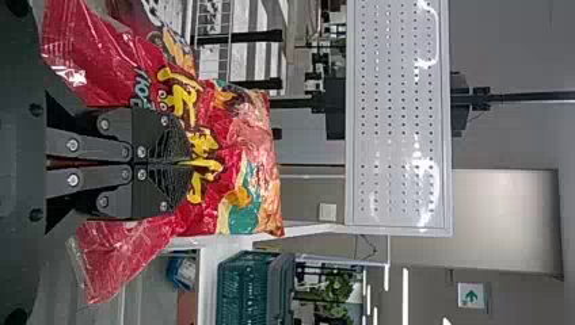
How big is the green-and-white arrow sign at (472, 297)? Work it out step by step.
True size ≈ 22.9 cm
Edges: (472, 283), (472, 308)
Size in pixels = 308 - 283 = 25 px
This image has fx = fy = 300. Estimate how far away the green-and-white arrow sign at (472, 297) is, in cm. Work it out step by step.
Distance = focal length * true size / size in pixels = 300 * 22.9 / 25 = 274.8 cm
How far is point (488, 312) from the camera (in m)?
2.737
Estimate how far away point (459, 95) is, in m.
1.388
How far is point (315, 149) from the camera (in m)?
2.039
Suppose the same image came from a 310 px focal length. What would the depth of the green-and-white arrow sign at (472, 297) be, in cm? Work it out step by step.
Distance = focal length * true size / size in pixels = 310 * 22.9 / 25 = 284.0 cm
